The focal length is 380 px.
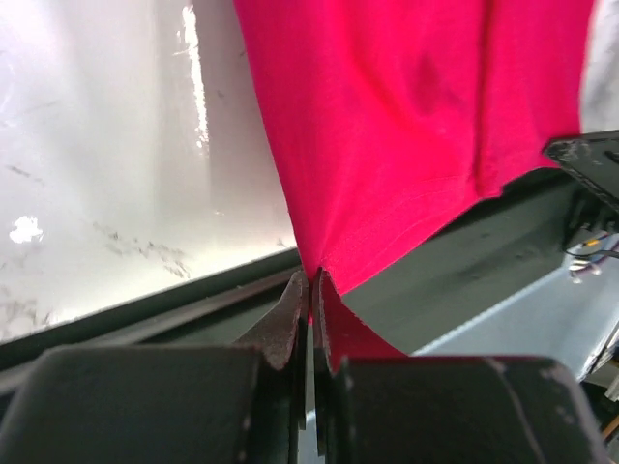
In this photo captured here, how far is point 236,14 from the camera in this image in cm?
13.3

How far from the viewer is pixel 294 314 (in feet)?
0.320

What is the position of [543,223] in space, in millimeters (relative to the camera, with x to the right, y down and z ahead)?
(211, -9, 348)

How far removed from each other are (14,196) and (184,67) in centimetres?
7.1

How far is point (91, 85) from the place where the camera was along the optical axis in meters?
0.120

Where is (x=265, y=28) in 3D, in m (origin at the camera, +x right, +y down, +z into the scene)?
(-0.018, -0.074, 0.135)

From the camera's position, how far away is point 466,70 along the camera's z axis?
20.5 centimetres

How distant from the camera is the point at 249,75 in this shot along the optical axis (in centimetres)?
14.6

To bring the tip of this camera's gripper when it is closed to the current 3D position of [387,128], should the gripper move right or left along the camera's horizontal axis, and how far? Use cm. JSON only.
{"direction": "right", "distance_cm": 3.6}

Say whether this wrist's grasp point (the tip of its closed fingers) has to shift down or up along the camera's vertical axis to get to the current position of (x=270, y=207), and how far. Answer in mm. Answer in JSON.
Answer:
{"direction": "up", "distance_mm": 31}

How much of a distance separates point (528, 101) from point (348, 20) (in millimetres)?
152

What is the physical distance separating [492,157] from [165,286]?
0.208 meters

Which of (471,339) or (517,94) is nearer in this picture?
(517,94)

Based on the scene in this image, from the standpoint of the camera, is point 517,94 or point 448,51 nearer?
point 448,51

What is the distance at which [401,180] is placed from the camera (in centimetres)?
19.8

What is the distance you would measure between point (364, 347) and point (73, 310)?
0.130 m

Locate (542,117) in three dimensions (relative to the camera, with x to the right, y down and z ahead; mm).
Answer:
(156, -80, 257)

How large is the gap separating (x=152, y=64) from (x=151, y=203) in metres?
0.051

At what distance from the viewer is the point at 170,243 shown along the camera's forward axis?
16.0 cm

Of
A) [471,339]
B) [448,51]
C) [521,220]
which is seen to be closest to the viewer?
[448,51]

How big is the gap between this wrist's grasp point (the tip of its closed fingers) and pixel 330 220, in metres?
0.031

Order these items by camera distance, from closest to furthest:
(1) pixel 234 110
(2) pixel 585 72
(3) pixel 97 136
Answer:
(3) pixel 97 136, (1) pixel 234 110, (2) pixel 585 72

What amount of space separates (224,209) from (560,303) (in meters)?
0.486

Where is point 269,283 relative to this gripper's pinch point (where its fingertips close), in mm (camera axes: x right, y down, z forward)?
(-23, 8, 54)

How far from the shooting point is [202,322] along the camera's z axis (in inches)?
7.48

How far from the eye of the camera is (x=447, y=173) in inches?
8.63

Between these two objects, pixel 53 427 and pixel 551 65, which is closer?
pixel 53 427
